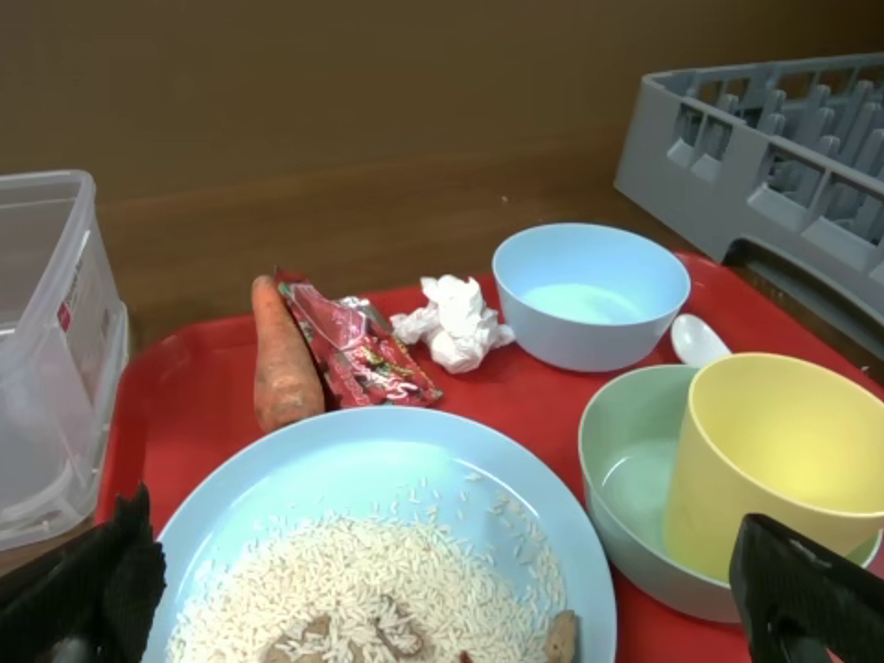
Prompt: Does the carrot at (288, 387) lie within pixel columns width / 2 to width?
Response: no

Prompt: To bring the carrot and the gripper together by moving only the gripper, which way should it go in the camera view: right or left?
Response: left

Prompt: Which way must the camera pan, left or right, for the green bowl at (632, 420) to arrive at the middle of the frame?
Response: right

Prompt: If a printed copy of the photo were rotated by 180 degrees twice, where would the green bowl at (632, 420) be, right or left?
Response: right

